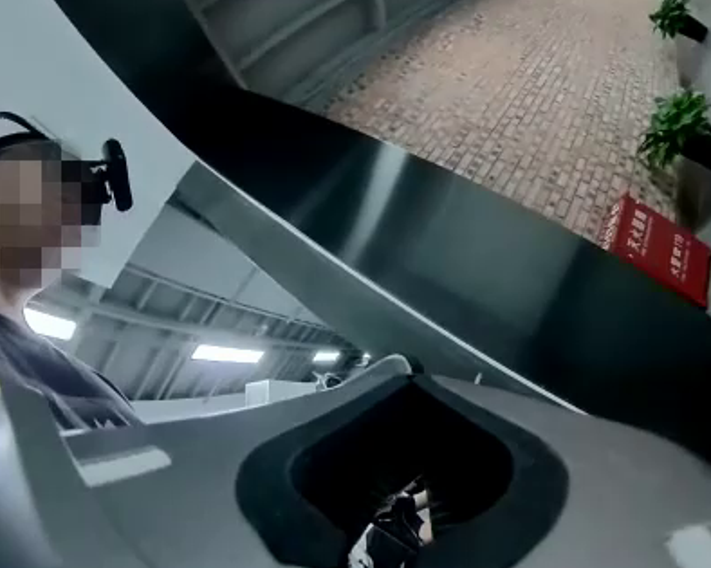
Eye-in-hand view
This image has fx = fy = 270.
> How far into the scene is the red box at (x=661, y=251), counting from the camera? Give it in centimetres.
Along the camera's viewing axis, the red box at (x=661, y=251) is 75 cm out.
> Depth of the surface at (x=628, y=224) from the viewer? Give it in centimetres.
From where the picture was taken, the surface at (x=628, y=224) is about 82 cm away.
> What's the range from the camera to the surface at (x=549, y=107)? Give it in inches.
Relative to the camera, the surface at (x=549, y=107) sits at a depth of 51 in.
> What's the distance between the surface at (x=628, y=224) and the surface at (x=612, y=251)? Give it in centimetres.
Straight-line distance, the surface at (x=628, y=224) to the surface at (x=612, y=251): 18 cm.
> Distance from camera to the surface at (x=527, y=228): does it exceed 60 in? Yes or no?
No.
